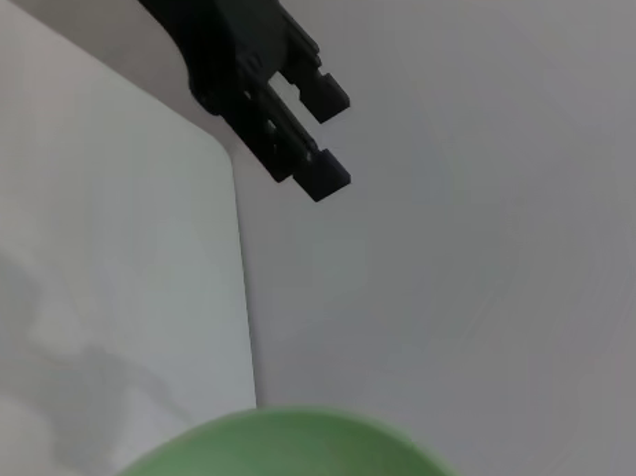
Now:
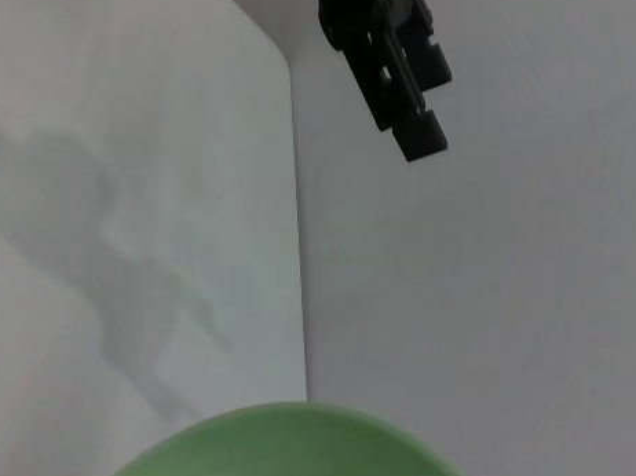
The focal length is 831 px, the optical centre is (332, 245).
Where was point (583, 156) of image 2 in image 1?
[513, 234]
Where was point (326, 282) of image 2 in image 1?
[279, 388]
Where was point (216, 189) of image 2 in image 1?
[148, 312]
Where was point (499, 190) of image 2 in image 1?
[436, 277]
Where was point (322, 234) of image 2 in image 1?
[272, 336]
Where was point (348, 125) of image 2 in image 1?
[289, 216]
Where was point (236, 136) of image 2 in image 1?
[170, 249]
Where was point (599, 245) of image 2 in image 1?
[537, 332]
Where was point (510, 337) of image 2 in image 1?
[459, 440]
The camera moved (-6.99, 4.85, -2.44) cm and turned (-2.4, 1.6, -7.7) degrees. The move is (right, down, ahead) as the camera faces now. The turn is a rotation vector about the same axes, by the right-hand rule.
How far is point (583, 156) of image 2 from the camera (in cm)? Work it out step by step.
Same point in image 1: (513, 234)
Lens distortion: small
Without the rotation = (513, 234) rotated by (2.4, -1.6, 7.7) degrees = (491, 222)
Shift in x = 491 - 583 = -92 px
Pixels from centre = 491 - 332 = 159 px
Depth = (focal length × move right - pixels from centre × move ahead) / shift = (831 × (-6.99) - 159 × (-2.44)) / (-92) = (-5808.69 - (-387.96)) / (-92) = -5420.73 / (-92) = 58.9 cm
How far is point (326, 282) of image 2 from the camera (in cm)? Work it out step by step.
Same point in image 1: (279, 388)
Lens distortion: small
Without the rotation = (279, 388) rotated by (2.4, -1.6, 7.7) degrees = (240, 343)
Shift in x = 240 - 326 = -86 px
Pixels from centre = 240 - 332 = -92 px
Depth = (focal length × move right - pixels from centre × move ahead) / shift = (831 × (-6.99) - (-92) × (-2.44)) / (-86) = (-5808.69 - 224.48) / (-86) = -6033.17 / (-86) = 70.2 cm
